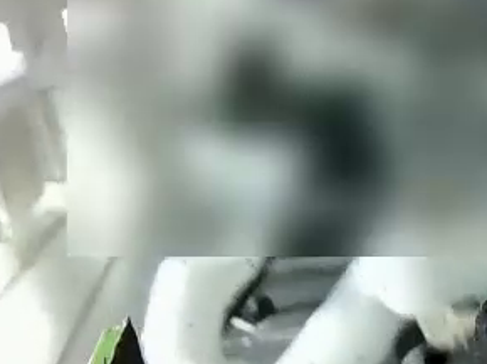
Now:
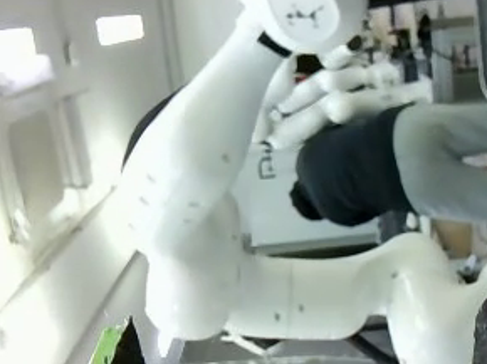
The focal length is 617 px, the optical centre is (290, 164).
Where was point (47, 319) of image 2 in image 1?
[38, 314]
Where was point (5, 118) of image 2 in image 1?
out of view
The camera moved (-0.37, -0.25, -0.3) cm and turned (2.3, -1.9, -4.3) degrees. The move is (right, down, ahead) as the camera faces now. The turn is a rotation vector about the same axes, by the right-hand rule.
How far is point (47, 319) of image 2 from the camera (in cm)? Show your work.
Match in image 1: (38, 314)
Lens distortion: too large to triangulate
Depth ≈ 291.2 cm
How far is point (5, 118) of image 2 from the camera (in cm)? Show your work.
Match in image 1: out of view, so can't triangulate
Depth ≈ 283.7 cm
